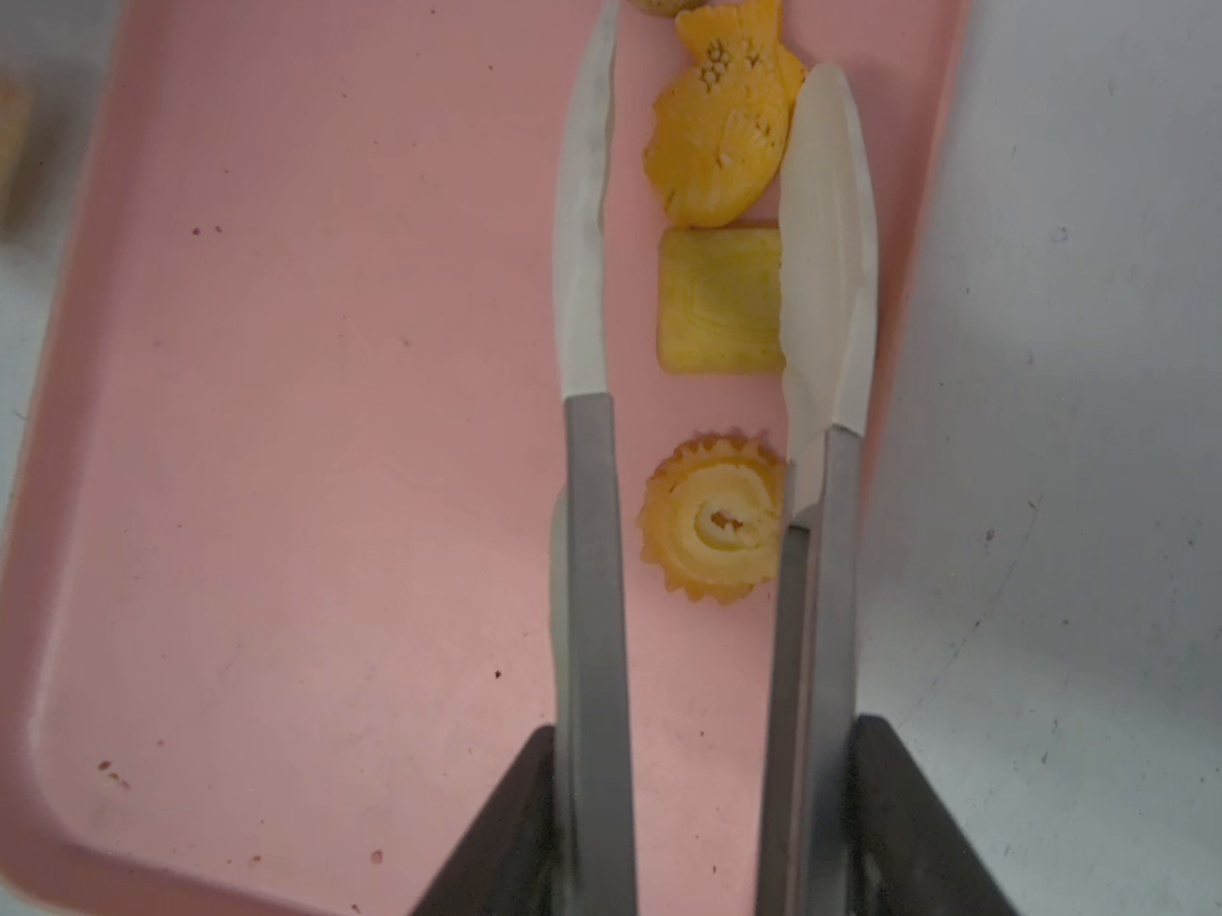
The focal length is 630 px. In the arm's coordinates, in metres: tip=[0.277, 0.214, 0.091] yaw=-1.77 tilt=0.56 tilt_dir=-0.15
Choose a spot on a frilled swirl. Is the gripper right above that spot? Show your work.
Frilled swirl: at (708, 527)
Where the gripper would land: (689, 636)
Gap right in the picture ≈ 0.005 m
Gap up in the picture ≈ 0.026 m
Picture right, in the arm's axes = (cos(yaw), sin(yaw)) = (cos(-1.77), sin(-1.77)) = (-0.198, -0.980)
Picture up, in the arm's axes = (-sin(yaw), cos(yaw)) = (0.980, -0.198)
Move = gap right * picture right + gap up * picture up = 0.005 * (-0.198, -0.980) + 0.026 * (0.980, -0.198) = (0.024, -0.010) m
Target = tip + move = (0.277, 0.214) + (0.024, -0.010) = (0.301, 0.204) m
Distance to move = sqrt(0.024^2 + (-0.010)^2) = 0.026 m
Lined up (within 0.02 m)? 0.026 >= 0.02, so no
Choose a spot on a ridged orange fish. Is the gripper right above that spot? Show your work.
Ridged orange fish: at (719, 126)
Where the gripper would land: (689, 636)
Gap right in the picture ≈ 0.007 m
Gap up in the picture ≈ 0.121 m
Picture right, in the arm's axes = (cos(yaw), sin(yaw)) = (cos(-1.77), sin(-1.77)) = (-0.198, -0.980)
Picture up, in the arm's axes = (-sin(yaw), cos(yaw)) = (0.980, -0.198)
Move = gap right * picture right + gap up * picture up = 0.007 * (-0.198, -0.980) + 0.121 * (0.980, -0.198) = (0.117, -0.031) m
Target = tip + move = (0.277, 0.214) + (0.117, -0.031) = (0.394, 0.183) m
Distance to move = sqrt(0.117^2 + (-0.031)^2) = 0.121 m
Lined up (within 0.02 m)? 0.121 >= 0.02, so no
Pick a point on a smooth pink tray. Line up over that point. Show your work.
Smooth pink tray: at (307, 398)
Where the gripper would land: (689, 636)
Gap right in the picture ≈ -0.107 m
Gap up in the picture ≈ 0.057 m
Picture right, in the arm's axes = (cos(yaw), sin(yaw)) = (cos(-1.77), sin(-1.77)) = (-0.198, -0.980)
Picture up, in the arm's axes = (-sin(yaw), cos(yaw)) = (0.980, -0.198)
Move = gap right * picture right + gap up * picture up = -0.107 * (-0.198, -0.980) + 0.057 * (0.980, -0.198) = (0.077, 0.094) m
Target = tip + move = (0.277, 0.214) + (0.077, 0.094) = (0.354, 0.308) m
Distance to move = sqrt(0.077^2 + 0.094^2) = 0.122 m
Already lined up (within 0.02 m)? 0.122 >= 0.02, so no
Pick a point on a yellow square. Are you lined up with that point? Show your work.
Yellow square: at (719, 301)
Where the gripper would land: (689, 636)
Gap right in the picture ≈ 0.008 m
Gap up in the picture ≈ 0.079 m
Picture right, in the arm's axes = (cos(yaw), sin(yaw)) = (cos(-1.77), sin(-1.77)) = (-0.198, -0.980)
Picture up, in the arm's axes = (-sin(yaw), cos(yaw)) = (0.980, -0.198)
Move = gap right * picture right + gap up * picture up = 0.008 * (-0.198, -0.980) + 0.079 * (0.980, -0.198) = (0.076, -0.023) m
Target = tip + move = (0.277, 0.214) + (0.076, -0.023) = (0.353, 0.191) m
Distance to move = sqrt(0.076^2 + (-0.023)^2) = 0.079 m
Lined up (within 0.02 m)? 0.079 >= 0.02, so no
